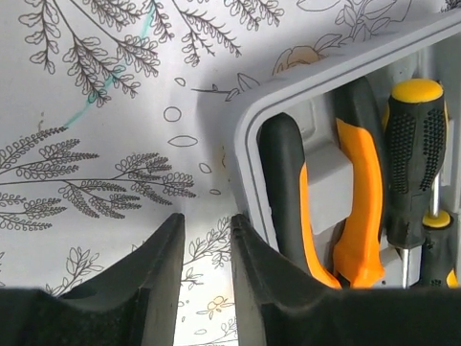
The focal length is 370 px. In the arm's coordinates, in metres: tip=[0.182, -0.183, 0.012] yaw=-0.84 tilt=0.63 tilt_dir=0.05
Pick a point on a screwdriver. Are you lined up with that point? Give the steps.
Screwdriver: pixel (415, 116)
Spot straight below the gripper: (199, 214)
Offset right in the picture: about 0.078 m
Offset up in the picture: about 0.040 m
Picture right, in the arm's axes = (cos(yaw), sin(yaw)) = (cos(-0.84), sin(-0.84)) = (0.667, -0.745)
Picture up, in the arm's axes = (-sin(yaw), cos(yaw)) = (0.745, 0.667)
Move = offset right * picture right + offset up * picture up = 0.078 * (0.667, -0.745) + 0.040 * (0.745, 0.667) = (0.082, -0.031) m
Target = tip + move = (0.182, -0.183) + (0.082, -0.031) = (0.264, -0.214) m
Length of the move = sqrt(0.082^2 + (-0.031)^2) = 0.088 m
Lined up (within 0.02 m)? 0.088 >= 0.02, so no
